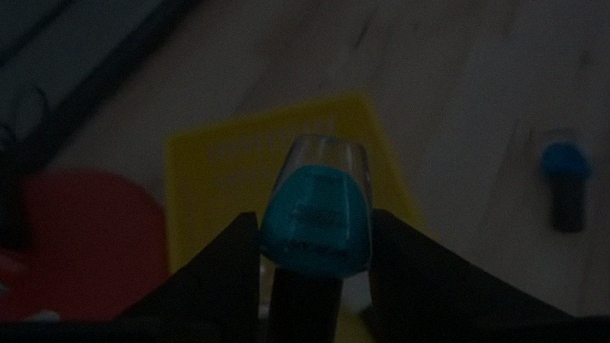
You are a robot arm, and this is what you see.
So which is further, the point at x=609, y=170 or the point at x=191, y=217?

the point at x=609, y=170

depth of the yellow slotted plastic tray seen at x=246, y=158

roughly 9.9 inches

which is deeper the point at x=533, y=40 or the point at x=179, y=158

the point at x=533, y=40

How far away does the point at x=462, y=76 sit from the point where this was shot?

roughly 12.5 inches

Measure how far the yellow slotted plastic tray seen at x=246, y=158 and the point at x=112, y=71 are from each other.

roughly 5.9 inches

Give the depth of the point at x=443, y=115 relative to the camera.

roughly 11.8 inches

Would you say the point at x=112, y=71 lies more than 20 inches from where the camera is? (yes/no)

no

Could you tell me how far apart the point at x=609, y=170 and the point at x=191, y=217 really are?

roughly 9.7 inches

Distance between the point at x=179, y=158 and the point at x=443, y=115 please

roughly 7.0 inches

